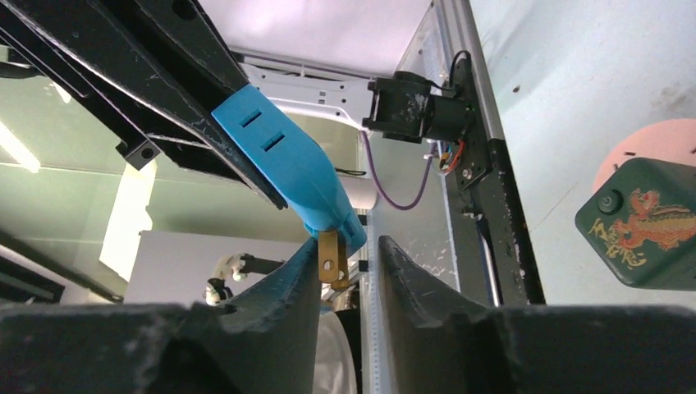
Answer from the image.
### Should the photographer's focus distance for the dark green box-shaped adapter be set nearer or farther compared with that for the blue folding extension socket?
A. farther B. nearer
A.

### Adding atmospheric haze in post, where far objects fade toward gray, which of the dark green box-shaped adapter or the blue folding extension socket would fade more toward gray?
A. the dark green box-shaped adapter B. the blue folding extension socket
A.

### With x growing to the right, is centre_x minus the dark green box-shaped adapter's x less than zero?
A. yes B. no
A.

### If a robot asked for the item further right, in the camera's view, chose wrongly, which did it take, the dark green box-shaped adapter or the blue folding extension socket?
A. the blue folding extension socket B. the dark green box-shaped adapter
A.

